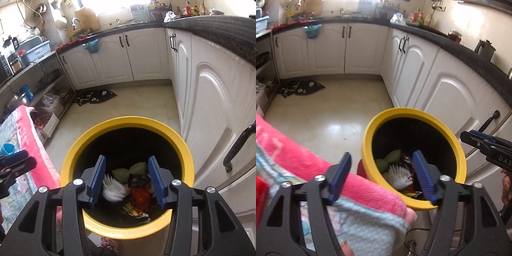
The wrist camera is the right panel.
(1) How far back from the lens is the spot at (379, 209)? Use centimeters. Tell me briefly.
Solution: The camera sees the spot at (379, 209) at a depth of 13.1 centimeters.
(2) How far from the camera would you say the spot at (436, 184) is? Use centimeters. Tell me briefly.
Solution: The spot at (436, 184) lies at roughly 7.1 centimeters from the camera.
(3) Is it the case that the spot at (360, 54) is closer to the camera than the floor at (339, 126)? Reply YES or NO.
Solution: NO
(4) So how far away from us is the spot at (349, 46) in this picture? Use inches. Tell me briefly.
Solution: From the viewpoint of this photo, the spot at (349, 46) is 38.8 inches away.
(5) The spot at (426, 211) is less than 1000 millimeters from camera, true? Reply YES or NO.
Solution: YES
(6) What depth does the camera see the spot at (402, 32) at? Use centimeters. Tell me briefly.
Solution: The distance from the camera to the spot at (402, 32) is 71.5 centimeters.
